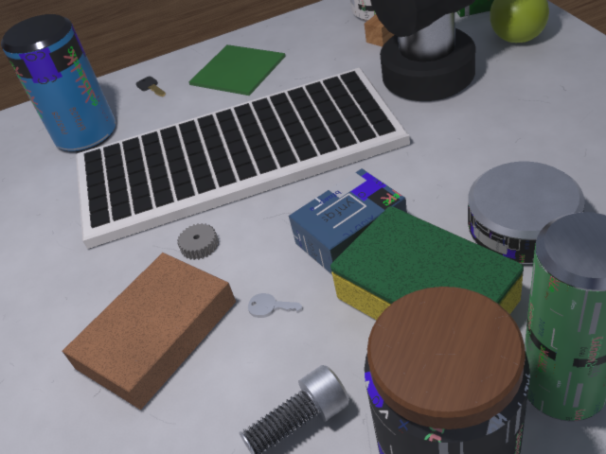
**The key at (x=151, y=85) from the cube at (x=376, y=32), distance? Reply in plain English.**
distance from the key at (x=151, y=85) to the cube at (x=376, y=32) is roughly 0.258 m

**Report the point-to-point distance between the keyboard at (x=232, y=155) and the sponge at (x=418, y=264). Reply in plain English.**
A string stretched from the keyboard at (x=232, y=155) to the sponge at (x=418, y=264) would measure 0.236 m.

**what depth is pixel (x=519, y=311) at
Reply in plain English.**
Relative to the camera, pixel (x=519, y=311) sits at a depth of 0.468 m.

